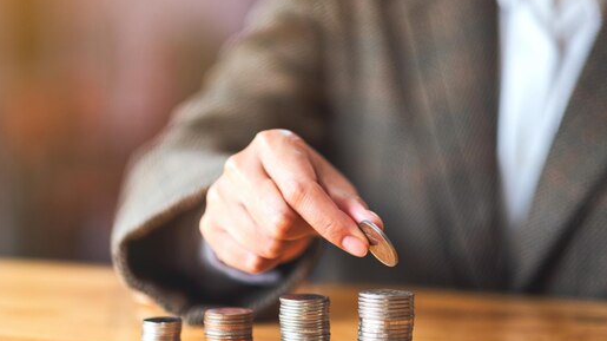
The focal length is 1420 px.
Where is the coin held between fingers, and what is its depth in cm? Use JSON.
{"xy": [380, 243], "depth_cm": 57.5}
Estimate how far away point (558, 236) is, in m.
0.812
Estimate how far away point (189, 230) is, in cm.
70.3
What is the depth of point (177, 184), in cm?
70.2
